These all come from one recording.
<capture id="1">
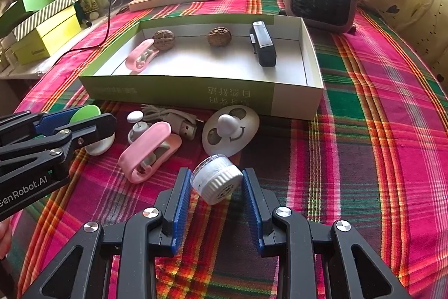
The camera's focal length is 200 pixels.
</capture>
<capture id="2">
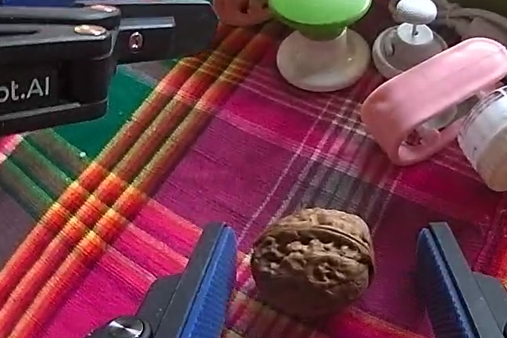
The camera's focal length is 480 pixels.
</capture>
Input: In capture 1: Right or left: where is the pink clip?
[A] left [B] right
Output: [A] left
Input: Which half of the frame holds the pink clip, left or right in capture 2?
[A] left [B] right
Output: [B] right
